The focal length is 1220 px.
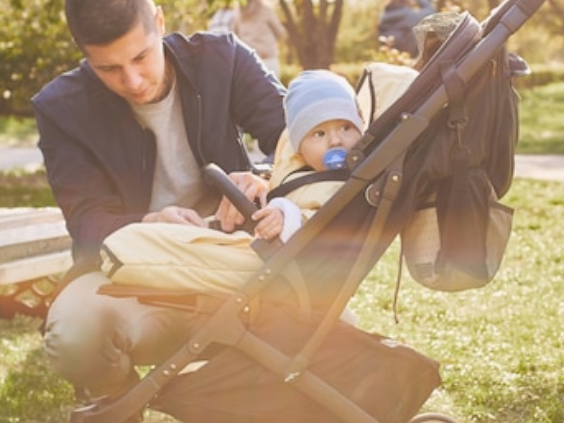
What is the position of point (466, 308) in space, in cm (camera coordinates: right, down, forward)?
(92, 48, 604)

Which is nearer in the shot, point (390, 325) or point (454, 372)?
point (454, 372)

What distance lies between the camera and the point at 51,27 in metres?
12.2

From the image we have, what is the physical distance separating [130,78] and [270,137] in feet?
2.30

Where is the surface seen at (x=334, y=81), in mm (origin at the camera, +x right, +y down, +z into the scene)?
(142, -349, 3285)

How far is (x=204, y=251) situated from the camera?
3.18 metres

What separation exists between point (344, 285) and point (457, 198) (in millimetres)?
374

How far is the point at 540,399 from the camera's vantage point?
4.51 m

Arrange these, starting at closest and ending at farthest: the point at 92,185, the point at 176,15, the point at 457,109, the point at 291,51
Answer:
the point at 457,109
the point at 92,185
the point at 176,15
the point at 291,51

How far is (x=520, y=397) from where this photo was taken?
4542 mm

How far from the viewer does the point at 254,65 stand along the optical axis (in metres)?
4.11

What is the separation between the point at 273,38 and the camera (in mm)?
13277

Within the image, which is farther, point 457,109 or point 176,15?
point 176,15

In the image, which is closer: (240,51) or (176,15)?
(240,51)

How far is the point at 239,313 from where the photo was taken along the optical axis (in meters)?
3.22

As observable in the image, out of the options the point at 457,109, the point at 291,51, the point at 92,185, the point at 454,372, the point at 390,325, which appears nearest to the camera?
the point at 457,109

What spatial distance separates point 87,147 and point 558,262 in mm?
4195

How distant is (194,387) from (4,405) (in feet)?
5.02

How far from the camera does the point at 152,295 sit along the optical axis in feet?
10.5

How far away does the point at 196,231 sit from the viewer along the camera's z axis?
10.5 feet

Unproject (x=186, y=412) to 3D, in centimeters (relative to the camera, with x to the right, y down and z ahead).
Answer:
(-26, 55, 333)

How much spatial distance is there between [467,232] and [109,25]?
3.68 ft

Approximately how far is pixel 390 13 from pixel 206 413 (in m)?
9.48
